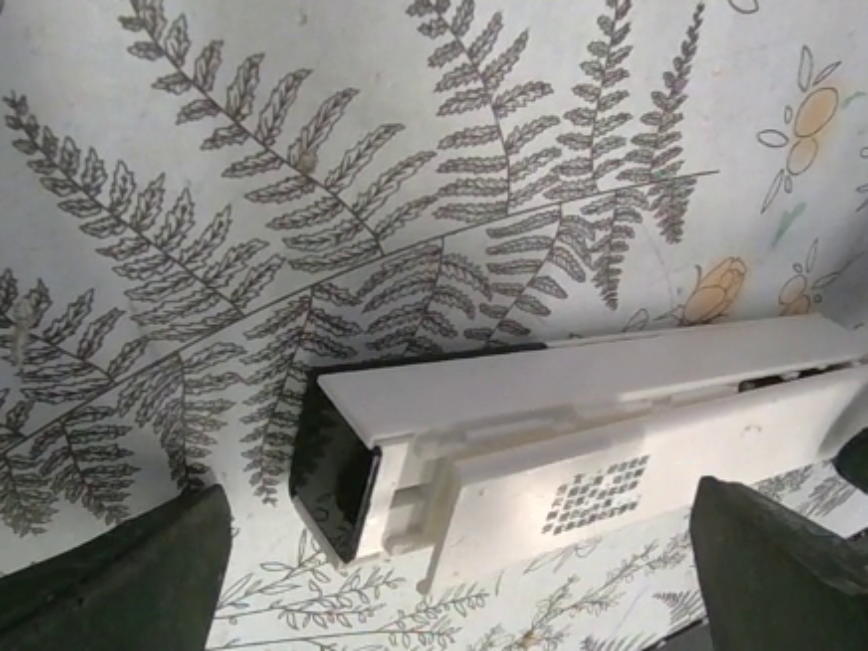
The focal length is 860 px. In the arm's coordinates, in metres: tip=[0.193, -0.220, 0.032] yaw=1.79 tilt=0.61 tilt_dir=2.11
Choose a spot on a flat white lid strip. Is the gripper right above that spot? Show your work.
Flat white lid strip: at (705, 448)
Where the gripper would land: (455, 500)
Error right in the picture ≈ 0.058 m
Error up in the picture ≈ -0.014 m, ignoring height (the point only appears above the landing spot because of the viewpoint)
Picture right, in the arm's axes = (cos(yaw), sin(yaw)) = (cos(1.79), sin(1.79)) = (-0.217, 0.976)
Picture up, in the arm's axes = (-sin(yaw), cos(yaw)) = (-0.976, -0.217)
Move = error right × picture right + error up × picture up = 0.058 × (-0.217, 0.976) + (-0.014) × (-0.976, -0.217) = (0.001, 0.060) m
Goal = tip + move = (0.193, -0.220) + (0.001, 0.060) = (0.194, -0.160) m
Distance to move = √(0.001² + 0.060²) = 0.060 m
Lined up (within 0.02 m)? 0.060 ≥ 0.02, so no
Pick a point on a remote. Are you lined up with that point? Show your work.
Remote: at (576, 381)
Where the gripper would land: (455, 500)
Error right in the picture ≈ 0.032 m
Error up in the picture ≈ 0.008 m
Picture right, in the arm's axes = (cos(yaw), sin(yaw)) = (cos(1.79), sin(1.79)) = (-0.217, 0.976)
Picture up, in the arm's axes = (-sin(yaw), cos(yaw)) = (-0.976, -0.217)
Move = error right × picture right + error up × picture up = 0.032 × (-0.217, 0.976) + 0.008 × (-0.976, -0.217) = (-0.015, 0.029) m
Goal = tip + move = (0.193, -0.220) + (-0.015, 0.029) = (0.178, -0.191) m
Distance to move = √((-0.015)² + 0.029²) = 0.033 m
Lined up (within 0.02 m)? 0.033 ≥ 0.02, so no
